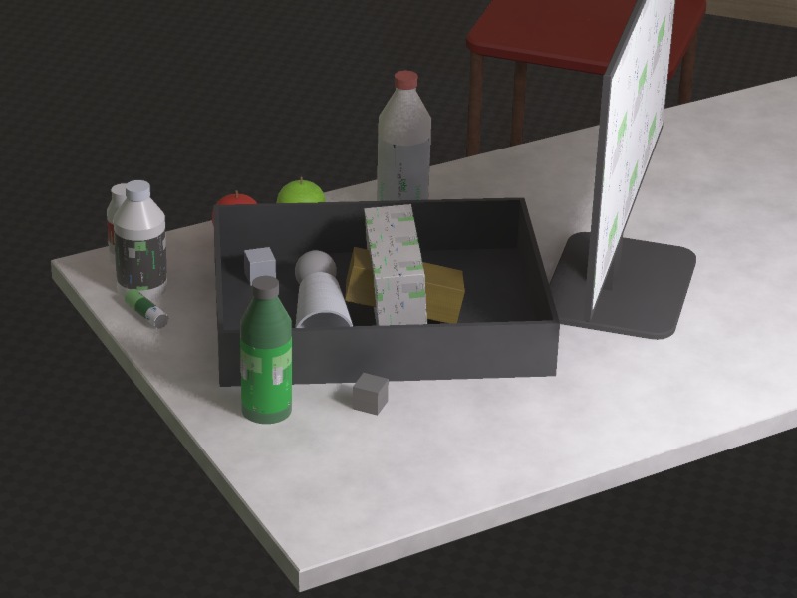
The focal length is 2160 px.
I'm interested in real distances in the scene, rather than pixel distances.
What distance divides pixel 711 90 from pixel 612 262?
8.936 feet

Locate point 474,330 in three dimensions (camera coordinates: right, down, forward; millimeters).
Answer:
(89, 37, 2534)

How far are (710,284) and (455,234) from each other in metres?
0.334

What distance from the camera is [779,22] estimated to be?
5.673 m

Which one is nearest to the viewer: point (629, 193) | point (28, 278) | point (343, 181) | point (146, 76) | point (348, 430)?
point (348, 430)

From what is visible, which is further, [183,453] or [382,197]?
[183,453]

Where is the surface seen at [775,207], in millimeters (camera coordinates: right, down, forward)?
(512, -124, 2939)

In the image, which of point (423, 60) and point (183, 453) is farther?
point (423, 60)

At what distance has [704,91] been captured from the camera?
533.6 centimetres

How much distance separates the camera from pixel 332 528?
232.2cm

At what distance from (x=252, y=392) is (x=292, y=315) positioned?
0.755 ft

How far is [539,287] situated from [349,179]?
90.47 inches

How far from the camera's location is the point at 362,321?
266.6cm

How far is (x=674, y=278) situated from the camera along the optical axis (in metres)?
2.757

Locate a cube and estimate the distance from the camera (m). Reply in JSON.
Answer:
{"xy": [259, 263], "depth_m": 2.717}

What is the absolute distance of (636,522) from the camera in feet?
12.687

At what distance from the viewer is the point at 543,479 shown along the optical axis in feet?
7.890

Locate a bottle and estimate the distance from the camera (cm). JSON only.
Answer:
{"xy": [403, 144], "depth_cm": 280.2}

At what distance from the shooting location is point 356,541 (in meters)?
2.304
